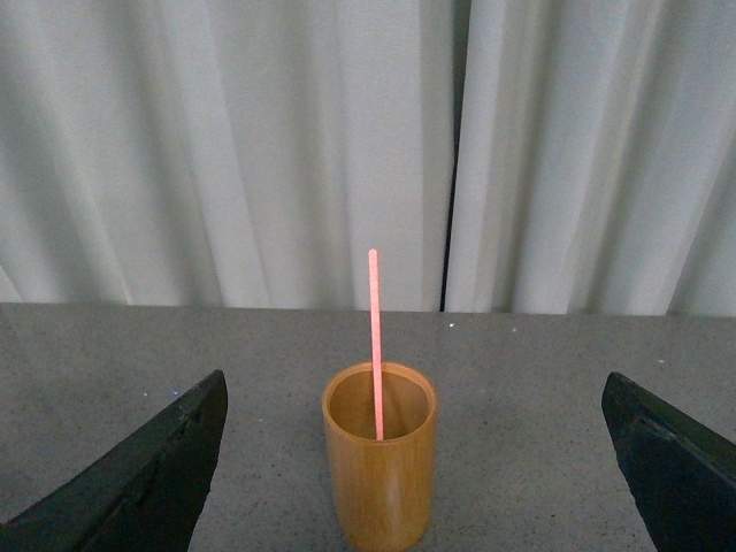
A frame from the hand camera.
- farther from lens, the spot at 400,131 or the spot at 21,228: spot at 21,228
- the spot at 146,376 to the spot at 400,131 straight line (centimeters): 40.9
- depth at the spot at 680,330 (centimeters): 59.4
